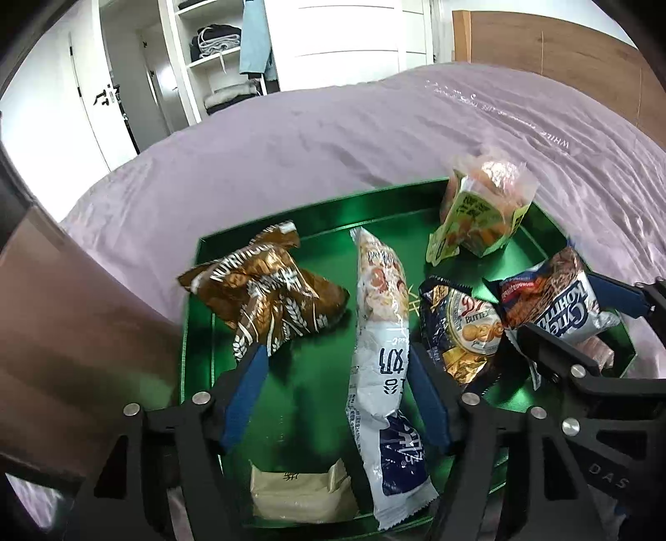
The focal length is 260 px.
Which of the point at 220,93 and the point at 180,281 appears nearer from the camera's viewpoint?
the point at 180,281

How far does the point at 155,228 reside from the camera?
24.9 cm

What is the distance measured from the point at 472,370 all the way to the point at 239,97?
152.8 cm

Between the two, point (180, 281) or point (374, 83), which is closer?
point (180, 281)

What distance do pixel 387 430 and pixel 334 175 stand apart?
9.32 inches

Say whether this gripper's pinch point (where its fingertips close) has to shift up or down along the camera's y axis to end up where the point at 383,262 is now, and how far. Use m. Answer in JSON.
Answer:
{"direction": "up", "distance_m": 0.045}

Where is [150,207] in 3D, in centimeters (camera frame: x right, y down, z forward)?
(-26.4, -10.7, 28.8)

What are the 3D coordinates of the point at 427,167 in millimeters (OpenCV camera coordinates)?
(101, -123, 244)

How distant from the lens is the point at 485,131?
314mm

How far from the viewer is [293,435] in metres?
0.123

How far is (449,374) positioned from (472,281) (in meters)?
0.106

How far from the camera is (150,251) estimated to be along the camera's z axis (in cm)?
22.2

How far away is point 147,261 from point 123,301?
0.142 metres

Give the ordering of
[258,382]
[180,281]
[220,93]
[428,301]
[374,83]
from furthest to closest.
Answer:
[220,93] → [374,83] → [180,281] → [428,301] → [258,382]

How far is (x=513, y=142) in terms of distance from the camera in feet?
0.943

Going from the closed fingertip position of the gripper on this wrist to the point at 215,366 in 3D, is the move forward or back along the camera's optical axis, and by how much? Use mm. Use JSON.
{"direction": "forward", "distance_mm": 22}

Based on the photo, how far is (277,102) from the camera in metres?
0.610

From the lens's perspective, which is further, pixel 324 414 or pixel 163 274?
pixel 163 274

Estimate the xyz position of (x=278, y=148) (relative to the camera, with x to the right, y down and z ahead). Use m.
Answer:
(-0.078, -0.188, 0.322)

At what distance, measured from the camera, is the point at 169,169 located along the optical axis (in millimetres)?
379

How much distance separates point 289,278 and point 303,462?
0.104 meters

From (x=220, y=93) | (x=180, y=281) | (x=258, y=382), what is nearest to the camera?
(x=258, y=382)

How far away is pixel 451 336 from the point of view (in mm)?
120

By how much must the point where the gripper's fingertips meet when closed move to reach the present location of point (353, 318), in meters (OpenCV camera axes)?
(0.013, -0.011, 0.034)

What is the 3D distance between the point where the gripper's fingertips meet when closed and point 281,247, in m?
0.067

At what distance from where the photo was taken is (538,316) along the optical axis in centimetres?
10.9

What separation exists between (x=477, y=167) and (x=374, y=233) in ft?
0.322
